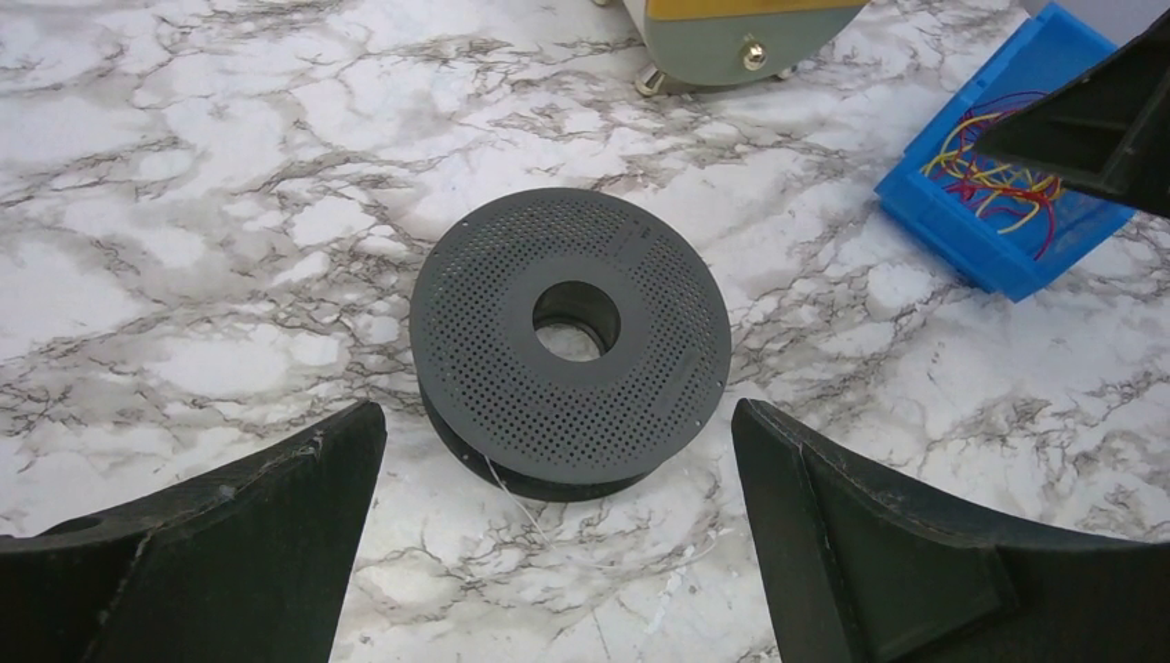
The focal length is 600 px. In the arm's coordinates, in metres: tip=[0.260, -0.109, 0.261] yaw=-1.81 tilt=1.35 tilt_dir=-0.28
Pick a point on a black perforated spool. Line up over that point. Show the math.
Black perforated spool: pixel (562, 256)
Spot straight below the gripper: (500, 553)
Error right in the image ≈ 0.025 m
Error up in the image ≈ 0.172 m
Image right, in the arm's axes = (cos(yaw), sin(yaw)) = (cos(-1.81), sin(-1.81)) = (-0.237, -0.972)
Image up, in the arm's axes = (-sin(yaw), cos(yaw)) = (0.972, -0.237)
Move = error right × image right + error up × image up = 0.025 × (-0.237, -0.972) + 0.172 × (0.972, -0.237) = (0.161, -0.065) m
Goal = tip + move = (0.260, -0.109) + (0.161, -0.065) = (0.421, -0.174) m
Length of the move = √(0.161² + (-0.065)²) = 0.174 m
Lined up to begin with (within 0.02 m)? 0.174 ≥ 0.02, so no
